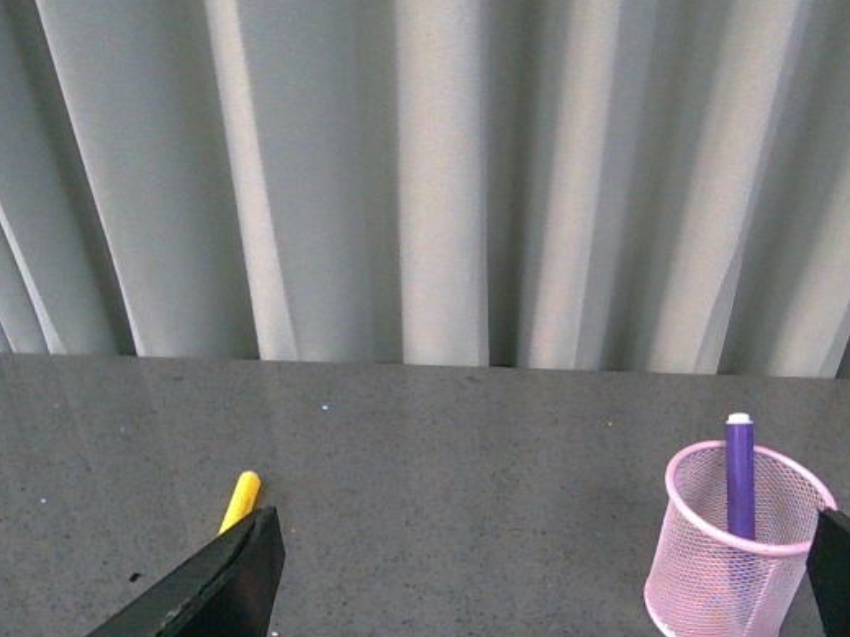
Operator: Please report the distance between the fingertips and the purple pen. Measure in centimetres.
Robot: About 30.1 centimeters.
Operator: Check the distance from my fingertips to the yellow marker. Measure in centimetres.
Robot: About 41.3 centimeters.
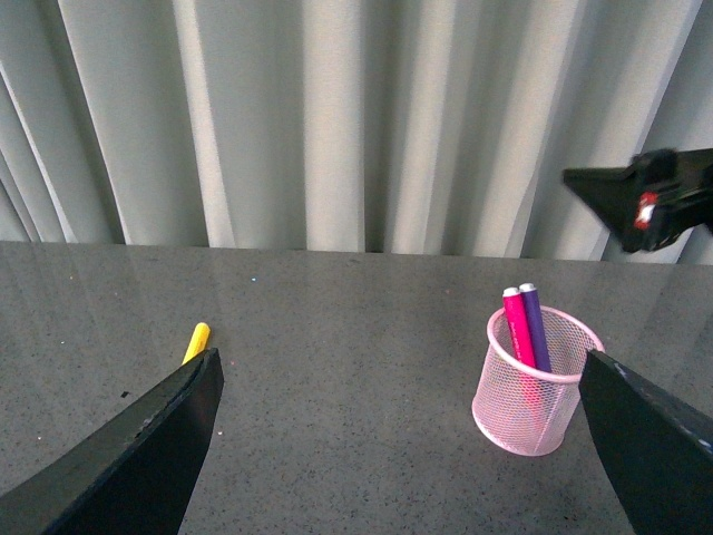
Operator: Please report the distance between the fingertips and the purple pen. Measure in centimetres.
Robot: About 26.6 centimeters.
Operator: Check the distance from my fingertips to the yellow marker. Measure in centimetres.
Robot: About 41.0 centimeters.
